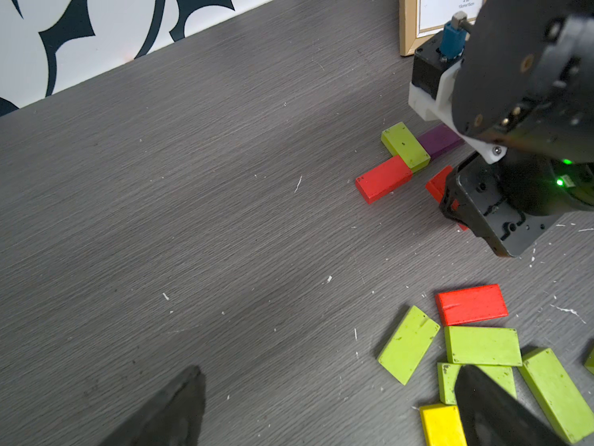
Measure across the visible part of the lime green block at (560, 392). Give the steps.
Real size ≈ 3.3 cm
Edge pixels: (540, 406), (574, 384)
Apparent size = √((574 − 540)² + (406 − 384)²) = 40 px
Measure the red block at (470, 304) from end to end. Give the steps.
Real size ≈ 6.1 cm
Edge pixels: (438, 310), (503, 299)
Apparent size = √((503 − 438)² + (310 − 299)²) = 66 px
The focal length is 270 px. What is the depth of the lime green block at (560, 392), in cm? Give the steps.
Depth = focal length × real size / apparent size = 270 × 3.3 / 40 = 22.3 cm
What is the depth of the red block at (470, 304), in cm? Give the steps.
Depth = focal length × real size / apparent size = 270 × 6.1 / 66 = 25.0 cm
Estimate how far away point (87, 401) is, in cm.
25.6
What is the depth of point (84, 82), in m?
0.433
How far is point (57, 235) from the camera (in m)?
0.326
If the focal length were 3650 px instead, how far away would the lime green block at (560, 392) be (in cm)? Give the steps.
Depth = focal length × real size / apparent size = 3650 × 3.3 / 40 = 301.1 cm
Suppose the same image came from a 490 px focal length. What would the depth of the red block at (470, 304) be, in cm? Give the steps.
Depth = focal length × real size / apparent size = 490 × 6.1 / 66 = 45.3 cm
